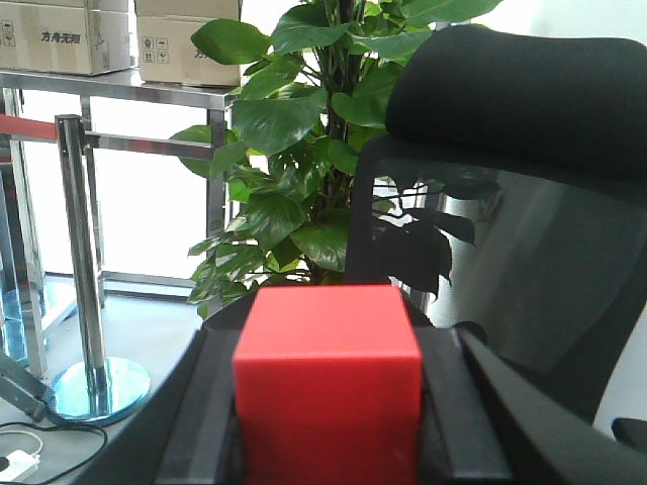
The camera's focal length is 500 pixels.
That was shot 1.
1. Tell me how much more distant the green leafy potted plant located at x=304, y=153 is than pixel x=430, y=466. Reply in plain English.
The green leafy potted plant located at x=304, y=153 is more remote from the camera than pixel x=430, y=466 by 1000 mm.
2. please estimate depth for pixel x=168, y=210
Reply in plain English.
The estimated depth of pixel x=168, y=210 from the camera is 2002 mm.
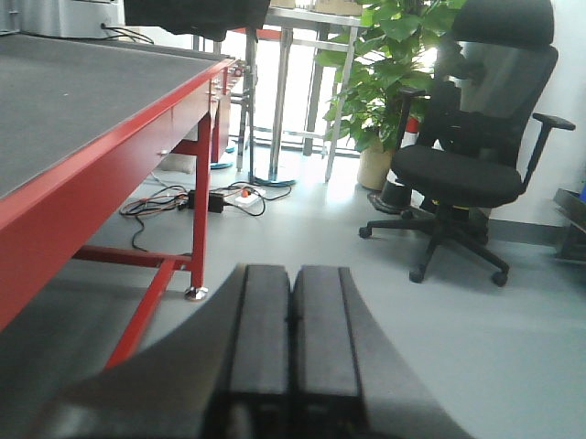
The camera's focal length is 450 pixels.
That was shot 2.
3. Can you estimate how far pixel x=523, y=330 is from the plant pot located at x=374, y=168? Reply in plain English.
Going straight from the plant pot located at x=374, y=168 to pixel x=523, y=330 covers 1302 mm.
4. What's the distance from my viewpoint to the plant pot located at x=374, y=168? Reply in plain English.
Seen from the camera, the plant pot located at x=374, y=168 lies at a depth of 2687 mm.
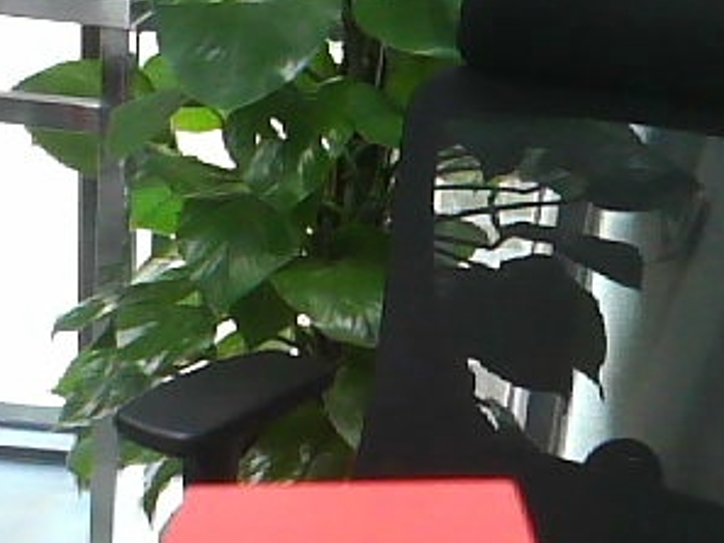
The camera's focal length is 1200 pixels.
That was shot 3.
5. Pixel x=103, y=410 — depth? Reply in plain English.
Relative to the camera, pixel x=103, y=410 sits at a depth of 1386 mm.
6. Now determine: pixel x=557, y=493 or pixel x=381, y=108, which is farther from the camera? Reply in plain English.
Ranking pixel x=557, y=493 and pixel x=381, y=108 by depth, the farther comes out as pixel x=381, y=108.
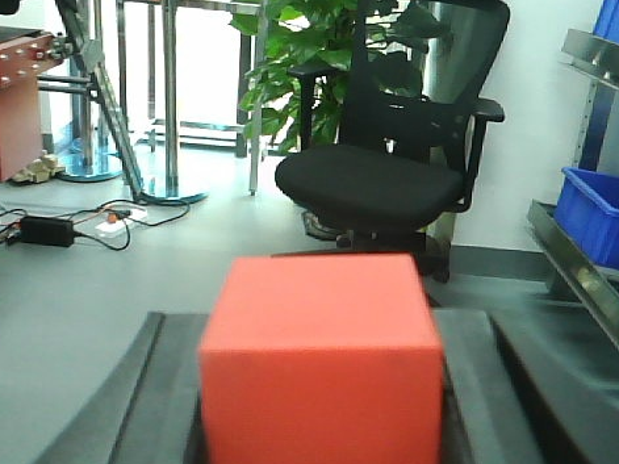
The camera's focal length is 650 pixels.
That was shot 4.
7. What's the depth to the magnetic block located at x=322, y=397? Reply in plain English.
The camera is separated from the magnetic block located at x=322, y=397 by 81 mm.
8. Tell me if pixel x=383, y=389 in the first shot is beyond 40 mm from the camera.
yes
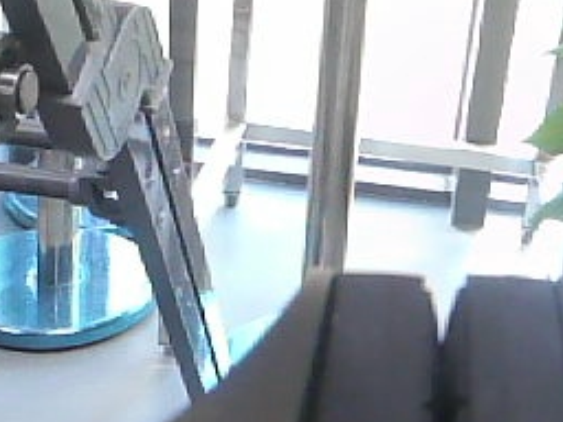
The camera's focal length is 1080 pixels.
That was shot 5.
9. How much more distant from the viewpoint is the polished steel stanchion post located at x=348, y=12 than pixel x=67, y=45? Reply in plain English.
Seen from the camera, the polished steel stanchion post located at x=348, y=12 lies further off than pixel x=67, y=45 by about 592 mm.
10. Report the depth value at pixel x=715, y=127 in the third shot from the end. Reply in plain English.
The estimated depth of pixel x=715, y=127 in the third shot from the end from the camera is 1025 mm.
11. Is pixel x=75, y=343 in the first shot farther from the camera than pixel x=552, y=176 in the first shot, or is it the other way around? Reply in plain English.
Of pixel x=75, y=343 in the first shot and pixel x=552, y=176 in the first shot, the more remote from the camera is pixel x=75, y=343 in the first shot.
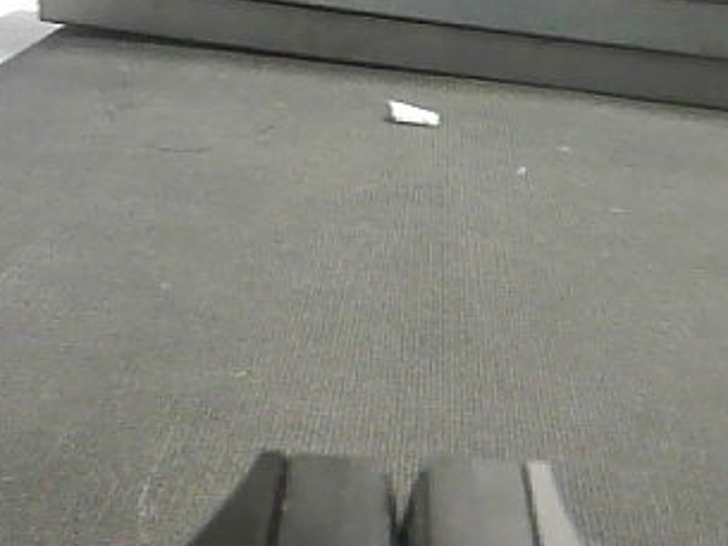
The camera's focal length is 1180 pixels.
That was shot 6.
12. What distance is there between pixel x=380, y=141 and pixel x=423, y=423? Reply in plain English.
Straight-line distance, pixel x=380, y=141 to pixel x=423, y=423: 356 mm.
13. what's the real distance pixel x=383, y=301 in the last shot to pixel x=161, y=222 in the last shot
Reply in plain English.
Going straight from pixel x=383, y=301 in the last shot to pixel x=161, y=222 in the last shot covers 132 mm.
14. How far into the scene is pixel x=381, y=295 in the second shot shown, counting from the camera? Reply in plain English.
The depth of pixel x=381, y=295 in the second shot shown is 1704 mm.
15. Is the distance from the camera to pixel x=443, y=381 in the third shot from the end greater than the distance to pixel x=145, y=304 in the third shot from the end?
no
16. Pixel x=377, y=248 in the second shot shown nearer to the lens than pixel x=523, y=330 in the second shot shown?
no
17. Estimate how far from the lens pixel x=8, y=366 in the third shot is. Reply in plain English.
In camera coordinates, pixel x=8, y=366 in the third shot has a depth of 2259 mm.
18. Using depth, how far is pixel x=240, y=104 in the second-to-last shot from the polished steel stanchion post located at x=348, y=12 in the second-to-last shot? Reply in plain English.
A string stretched from pixel x=240, y=104 in the second-to-last shot to the polished steel stanchion post located at x=348, y=12 in the second-to-last shot would measure 658 mm.
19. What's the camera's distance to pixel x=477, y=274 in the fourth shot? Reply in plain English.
The range from the camera to pixel x=477, y=274 in the fourth shot is 2320 mm.
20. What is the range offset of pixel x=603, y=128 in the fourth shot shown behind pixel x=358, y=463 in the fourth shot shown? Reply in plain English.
The distance from the camera to pixel x=603, y=128 in the fourth shot shown exceeds that to pixel x=358, y=463 in the fourth shot shown by 1889 mm.
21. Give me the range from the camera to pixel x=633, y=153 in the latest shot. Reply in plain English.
The z-distance from the camera to pixel x=633, y=153 in the latest shot is 785 mm.
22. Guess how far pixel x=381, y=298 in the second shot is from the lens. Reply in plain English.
Pixel x=381, y=298 in the second shot appears at a camera distance of 1684 mm.
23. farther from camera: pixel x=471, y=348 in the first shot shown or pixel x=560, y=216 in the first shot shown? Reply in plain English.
As for pixel x=471, y=348 in the first shot shown and pixel x=560, y=216 in the first shot shown, the farther away is pixel x=560, y=216 in the first shot shown.
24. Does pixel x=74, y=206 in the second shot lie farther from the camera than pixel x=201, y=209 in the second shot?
no
